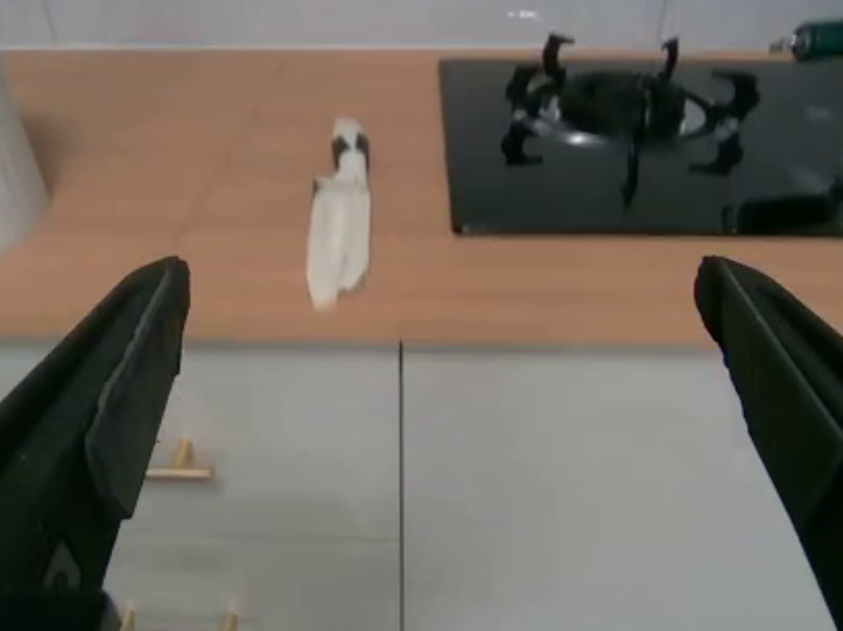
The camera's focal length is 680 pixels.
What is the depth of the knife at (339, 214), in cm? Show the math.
Real size ~ 4.0 cm
Endpoints: (311, 214), (369, 214)
Size in pixels = 369 - 311 = 58 px
Distance = focal length * real size / size in pixels = 680 * 4.0 / 58 = 46.9 cm
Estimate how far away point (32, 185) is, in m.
0.488
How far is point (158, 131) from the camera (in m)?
0.608
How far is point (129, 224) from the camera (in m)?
0.477
